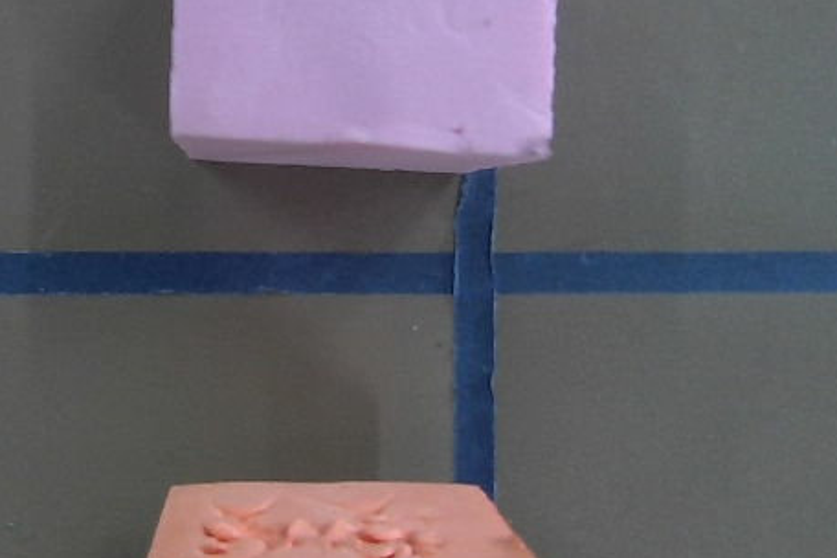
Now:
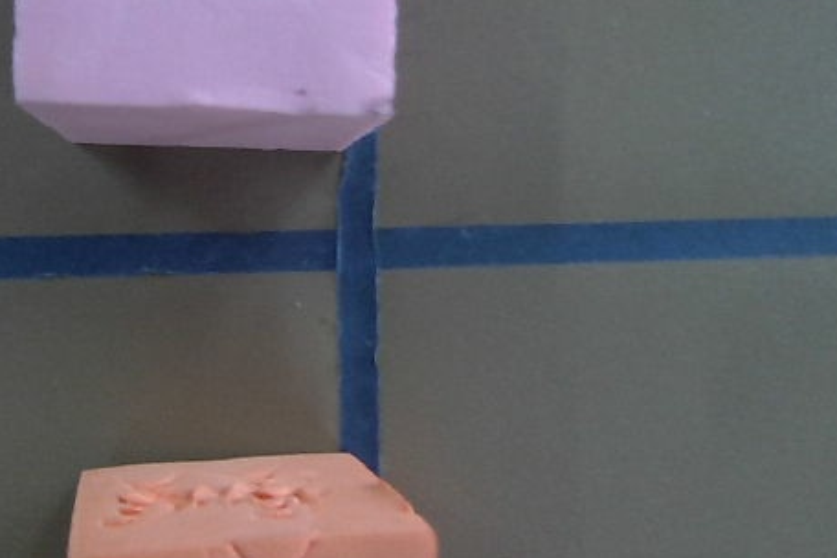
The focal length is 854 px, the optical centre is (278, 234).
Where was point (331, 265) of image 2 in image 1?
[448, 288]
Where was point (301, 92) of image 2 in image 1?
[458, 131]
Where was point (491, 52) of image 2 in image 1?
[617, 74]
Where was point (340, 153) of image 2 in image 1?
[460, 175]
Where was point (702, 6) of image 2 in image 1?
out of view
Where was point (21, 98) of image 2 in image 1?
[177, 132]
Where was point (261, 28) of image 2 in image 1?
[418, 65]
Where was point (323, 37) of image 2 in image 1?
[482, 75]
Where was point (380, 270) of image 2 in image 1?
[498, 295]
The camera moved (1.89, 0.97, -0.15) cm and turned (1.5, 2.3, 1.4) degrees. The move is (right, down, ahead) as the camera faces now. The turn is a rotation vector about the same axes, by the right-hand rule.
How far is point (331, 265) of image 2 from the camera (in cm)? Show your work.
Match in image 1: (448, 288)
Lens distortion: small
Corrected for the turn = (448, 288) rotated by (-1.5, -2.3, -1.4) degrees = (414, 306)
Parallax in x = 414 - 331 = 83 px
Pixels from centre = 414 - 278 = 136 px
Depth = (focal length × move right - pixels from centre × move ahead) / parallax = (854 × 1.89 - 136 × (-0.15)) / 83 = (1614.06 - (-20.4)) / 83 = 1634.46 / 83 = 19.7 cm
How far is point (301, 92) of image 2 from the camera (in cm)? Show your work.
Match in image 1: (458, 131)
Lens distortion: small
Corrected for the turn = (458, 131) rotated by (-1.5, -2.3, -1.4) degrees = (420, 150)
Parallax in x = 420 - 301 = 119 px
Pixels from centre = 420 - 278 = 142 px
Depth = (focal length × move right - pixels from centre × move ahead) / parallax = (854 × 1.89 - 142 × (-0.15)) / 119 = (1614.06 - (-21.3)) / 119 = 1635.36 / 119 = 13.7 cm
